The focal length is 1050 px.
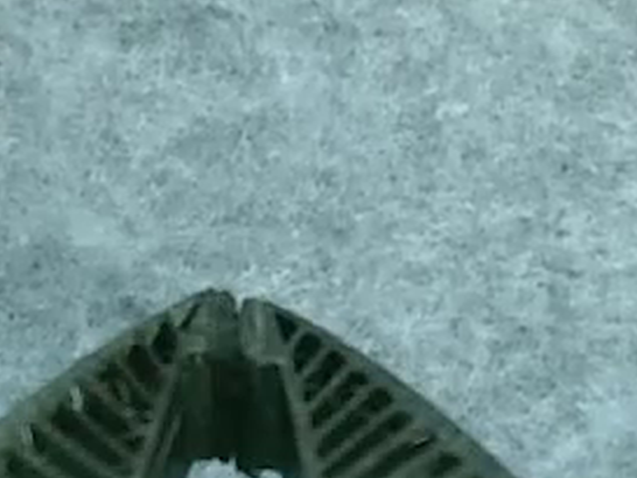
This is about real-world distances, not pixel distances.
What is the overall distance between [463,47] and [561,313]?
47mm

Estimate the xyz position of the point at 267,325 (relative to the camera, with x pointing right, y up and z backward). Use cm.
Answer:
(-0.6, -1.0, -12.0)

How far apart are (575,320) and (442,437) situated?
0.238 feet

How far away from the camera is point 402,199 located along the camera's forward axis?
6.70 inches

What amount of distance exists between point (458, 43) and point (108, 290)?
0.235 ft

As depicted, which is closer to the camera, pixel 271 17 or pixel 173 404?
pixel 173 404

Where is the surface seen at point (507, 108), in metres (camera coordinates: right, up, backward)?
(0.032, 0.022, -0.176)

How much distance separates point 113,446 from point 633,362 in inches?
3.74

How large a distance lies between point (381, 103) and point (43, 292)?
6.2cm

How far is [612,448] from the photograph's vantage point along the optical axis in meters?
0.162

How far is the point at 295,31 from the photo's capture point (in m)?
0.177

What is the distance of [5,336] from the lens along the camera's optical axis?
0.526ft

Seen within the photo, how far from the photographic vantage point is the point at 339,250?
0.549 feet

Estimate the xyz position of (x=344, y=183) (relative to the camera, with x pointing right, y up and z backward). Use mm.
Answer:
(4, 9, -170)

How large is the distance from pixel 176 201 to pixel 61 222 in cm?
1.8

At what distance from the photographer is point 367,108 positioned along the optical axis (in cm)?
17.4

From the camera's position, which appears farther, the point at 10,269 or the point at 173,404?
the point at 10,269

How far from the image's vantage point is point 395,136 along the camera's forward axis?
0.568 feet

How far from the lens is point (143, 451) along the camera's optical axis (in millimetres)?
98

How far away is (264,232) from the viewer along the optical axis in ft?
0.549
